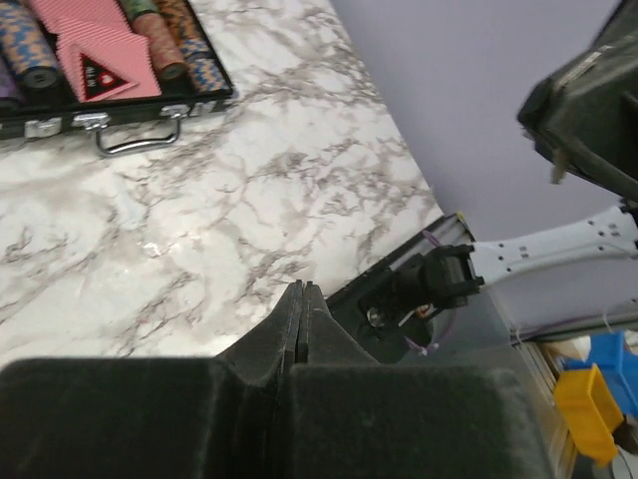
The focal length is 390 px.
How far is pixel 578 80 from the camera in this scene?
12.1 centimetres

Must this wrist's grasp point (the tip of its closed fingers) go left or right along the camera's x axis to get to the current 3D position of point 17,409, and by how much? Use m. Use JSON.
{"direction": "left", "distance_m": 0.018}

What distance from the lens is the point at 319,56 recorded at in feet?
2.426

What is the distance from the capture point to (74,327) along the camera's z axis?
35.5 centimetres

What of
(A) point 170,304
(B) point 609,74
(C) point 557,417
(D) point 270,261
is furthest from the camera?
(C) point 557,417

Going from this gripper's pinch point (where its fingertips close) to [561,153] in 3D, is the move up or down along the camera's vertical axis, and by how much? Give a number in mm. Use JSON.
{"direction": "up", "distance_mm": 50}

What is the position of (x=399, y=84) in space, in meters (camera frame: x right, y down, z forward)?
(0.166, -0.342, 0.832)

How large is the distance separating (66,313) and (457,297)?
0.462 metres

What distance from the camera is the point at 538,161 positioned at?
71.7cm

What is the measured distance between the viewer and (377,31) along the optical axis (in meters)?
0.825

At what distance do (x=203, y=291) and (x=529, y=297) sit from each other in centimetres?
68.3

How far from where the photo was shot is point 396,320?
0.623 m

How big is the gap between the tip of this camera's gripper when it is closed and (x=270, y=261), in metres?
0.373

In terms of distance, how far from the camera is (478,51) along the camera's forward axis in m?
0.721

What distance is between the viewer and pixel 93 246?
387 millimetres

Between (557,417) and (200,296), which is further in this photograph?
(557,417)

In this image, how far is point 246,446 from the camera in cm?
5.3

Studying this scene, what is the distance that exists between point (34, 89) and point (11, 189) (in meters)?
0.105

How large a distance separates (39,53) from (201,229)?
229mm

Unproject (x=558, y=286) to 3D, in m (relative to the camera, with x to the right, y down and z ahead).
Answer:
(0.472, 0.085, 0.770)

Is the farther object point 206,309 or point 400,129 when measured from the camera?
point 400,129

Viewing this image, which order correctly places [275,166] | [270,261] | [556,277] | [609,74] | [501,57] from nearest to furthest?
[609,74], [270,261], [275,166], [501,57], [556,277]

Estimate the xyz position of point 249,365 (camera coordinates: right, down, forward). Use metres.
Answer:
(-0.014, 0.023, 0.074)

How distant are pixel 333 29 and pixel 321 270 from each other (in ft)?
1.766

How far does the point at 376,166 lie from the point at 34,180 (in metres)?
0.536

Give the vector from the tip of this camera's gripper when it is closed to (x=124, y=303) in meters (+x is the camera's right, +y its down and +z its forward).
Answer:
(-0.192, 0.041, 0.239)

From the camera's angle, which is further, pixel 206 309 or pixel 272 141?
pixel 272 141
